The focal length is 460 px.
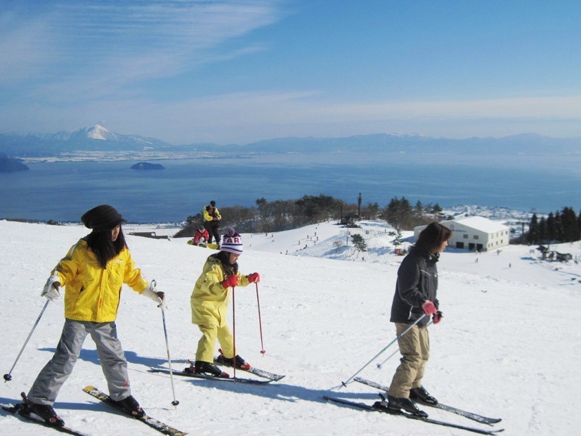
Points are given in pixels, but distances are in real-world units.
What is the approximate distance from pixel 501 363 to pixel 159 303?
4.48 metres

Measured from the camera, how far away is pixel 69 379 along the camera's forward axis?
12.7 ft

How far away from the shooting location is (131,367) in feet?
14.5

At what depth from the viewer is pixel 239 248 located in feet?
14.4

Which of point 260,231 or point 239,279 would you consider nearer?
point 239,279

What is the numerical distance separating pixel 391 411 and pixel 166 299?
4616 millimetres

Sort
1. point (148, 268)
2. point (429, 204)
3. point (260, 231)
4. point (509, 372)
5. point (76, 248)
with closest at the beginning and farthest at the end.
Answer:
point (76, 248), point (509, 372), point (148, 268), point (260, 231), point (429, 204)

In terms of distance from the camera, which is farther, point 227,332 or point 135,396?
point 227,332

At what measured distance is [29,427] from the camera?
3014mm

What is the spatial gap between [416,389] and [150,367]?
257 cm

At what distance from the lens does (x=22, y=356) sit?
4.25 meters

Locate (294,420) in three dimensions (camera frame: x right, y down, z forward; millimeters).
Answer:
(34, 1608, 3629)

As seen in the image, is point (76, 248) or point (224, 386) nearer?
point (76, 248)

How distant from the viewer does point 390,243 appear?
42.2 m

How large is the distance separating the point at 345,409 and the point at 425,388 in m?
1.19

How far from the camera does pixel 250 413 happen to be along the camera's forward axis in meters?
3.67

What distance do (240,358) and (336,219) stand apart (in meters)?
57.6

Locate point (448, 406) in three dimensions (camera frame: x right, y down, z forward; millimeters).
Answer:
(1491, 1774, 4295)

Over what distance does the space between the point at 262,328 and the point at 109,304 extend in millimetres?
3611

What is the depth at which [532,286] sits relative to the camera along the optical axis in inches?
489

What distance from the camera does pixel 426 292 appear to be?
3.94m

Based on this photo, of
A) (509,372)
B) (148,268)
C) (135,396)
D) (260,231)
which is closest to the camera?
(135,396)

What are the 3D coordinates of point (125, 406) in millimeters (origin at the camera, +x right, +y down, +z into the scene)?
(-1202, 1370, 3355)
